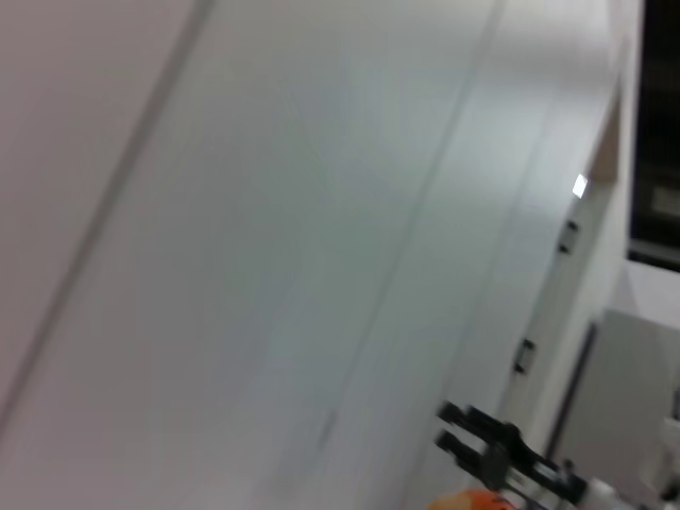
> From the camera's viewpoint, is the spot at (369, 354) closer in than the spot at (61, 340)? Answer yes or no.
No
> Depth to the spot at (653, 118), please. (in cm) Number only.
191.0
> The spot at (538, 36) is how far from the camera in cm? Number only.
72.7
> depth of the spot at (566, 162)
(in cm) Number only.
100.5
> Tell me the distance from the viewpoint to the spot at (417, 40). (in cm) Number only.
50.2
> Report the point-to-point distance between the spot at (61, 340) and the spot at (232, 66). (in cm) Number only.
16.4
